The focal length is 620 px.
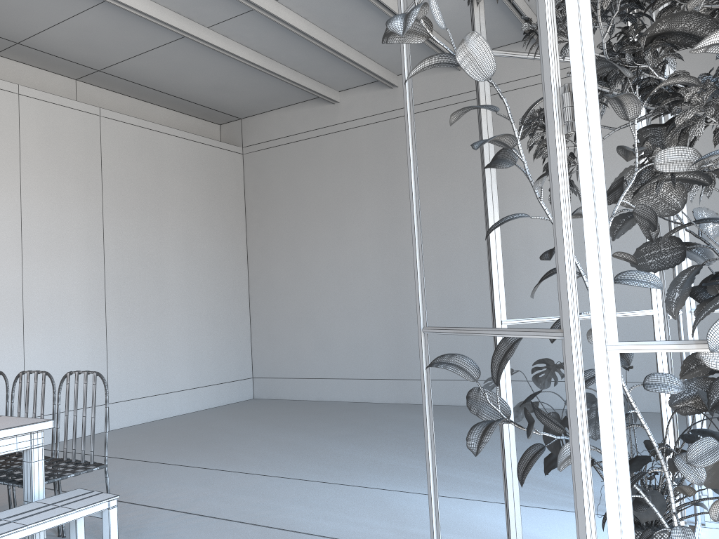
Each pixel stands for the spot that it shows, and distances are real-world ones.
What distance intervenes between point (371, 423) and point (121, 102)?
5.38 metres

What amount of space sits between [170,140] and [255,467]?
16.6ft

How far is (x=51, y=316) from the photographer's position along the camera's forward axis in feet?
22.3

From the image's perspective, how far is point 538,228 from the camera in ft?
23.7

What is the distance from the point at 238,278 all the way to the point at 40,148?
11.0 ft

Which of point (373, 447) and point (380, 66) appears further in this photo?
point (380, 66)

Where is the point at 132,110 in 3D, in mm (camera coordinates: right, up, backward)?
(-3106, 2175, -8514)

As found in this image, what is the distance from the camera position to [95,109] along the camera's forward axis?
7482 millimetres

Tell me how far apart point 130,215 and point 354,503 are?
17.1 feet

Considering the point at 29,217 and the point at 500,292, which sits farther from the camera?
the point at 29,217

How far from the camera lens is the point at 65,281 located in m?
6.98

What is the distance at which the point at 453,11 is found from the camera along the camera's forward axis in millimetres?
6559

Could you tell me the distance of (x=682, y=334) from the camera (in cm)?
334

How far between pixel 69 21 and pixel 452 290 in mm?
5166

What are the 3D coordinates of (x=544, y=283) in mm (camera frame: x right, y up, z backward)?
(2133, -158, -7180)

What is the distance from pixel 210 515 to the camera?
12.9 feet

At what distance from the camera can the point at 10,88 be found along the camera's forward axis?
6.62m

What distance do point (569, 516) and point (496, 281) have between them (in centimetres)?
187

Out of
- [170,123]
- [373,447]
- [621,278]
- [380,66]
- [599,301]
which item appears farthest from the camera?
[170,123]

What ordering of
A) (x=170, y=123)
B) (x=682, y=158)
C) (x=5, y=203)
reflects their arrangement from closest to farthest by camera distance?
(x=682, y=158) < (x=5, y=203) < (x=170, y=123)

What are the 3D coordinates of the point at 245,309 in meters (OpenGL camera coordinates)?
(-1.73, -0.60, -9.44)

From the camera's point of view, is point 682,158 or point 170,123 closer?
point 682,158

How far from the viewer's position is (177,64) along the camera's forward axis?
7.53 metres
